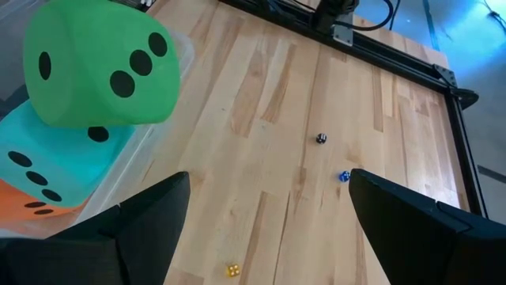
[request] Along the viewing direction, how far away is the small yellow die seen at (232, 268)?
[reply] Roughly 331 millimetres.
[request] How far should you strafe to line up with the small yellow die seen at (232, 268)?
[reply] 35 millimetres to the left, more or less.
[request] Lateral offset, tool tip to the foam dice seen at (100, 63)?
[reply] Maybe 97 millimetres to the left.
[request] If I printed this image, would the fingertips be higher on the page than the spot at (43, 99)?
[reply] No.
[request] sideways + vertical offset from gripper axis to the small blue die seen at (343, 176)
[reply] The gripper should go 146 millimetres to the right and 156 millimetres down.
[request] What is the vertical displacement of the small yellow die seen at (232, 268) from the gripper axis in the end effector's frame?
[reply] 215 millimetres down in the tool frame.
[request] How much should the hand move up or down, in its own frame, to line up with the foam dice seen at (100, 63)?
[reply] The TCP, moving up or down in gripper coordinates to center on the foam dice seen at (100, 63), needs to go 46 millimetres up.
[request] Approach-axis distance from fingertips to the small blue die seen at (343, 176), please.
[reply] That'd be 294 millimetres.
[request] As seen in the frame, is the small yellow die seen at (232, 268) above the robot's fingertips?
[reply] No.
